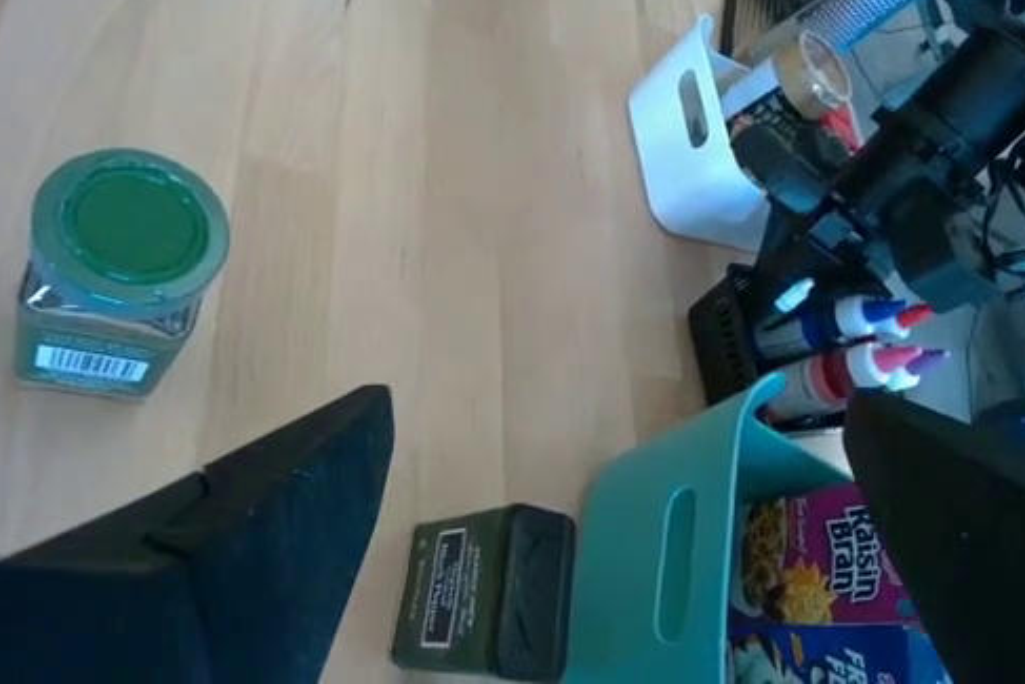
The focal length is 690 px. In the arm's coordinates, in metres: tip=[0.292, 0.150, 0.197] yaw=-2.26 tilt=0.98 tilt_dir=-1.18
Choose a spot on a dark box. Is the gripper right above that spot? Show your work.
Dark box: pixel (487, 590)
Where the gripper would land: (273, 544)
Offset right in the image ≈ 0.058 m
Offset up in the image ≈ -0.017 m
Image right, in the arm's axes = (cos(yaw), sin(yaw)) = (cos(-2.26), sin(-2.26)) = (-0.636, -0.772)
Image up, in the arm's axes = (-sin(yaw), cos(yaw)) = (0.772, -0.636)
Move = offset right × image right + offset up × image up = 0.058 × (-0.636, -0.772) + (-0.017) × (0.772, -0.636) = (-0.050, -0.034) m
New position = tip + move = (0.292, 0.150) + (-0.050, -0.034) = (0.242, 0.116) m
Length of the move = √((-0.050)² + (-0.034)²) = 0.060 m
Lined up (within 0.02 m)? 0.060 ≥ 0.02, so no
